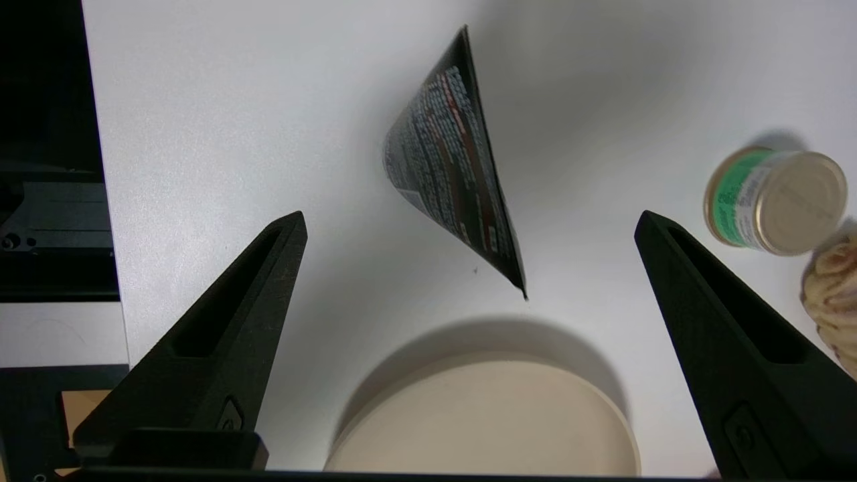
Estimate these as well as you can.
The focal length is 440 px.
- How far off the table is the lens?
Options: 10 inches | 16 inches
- 10 inches
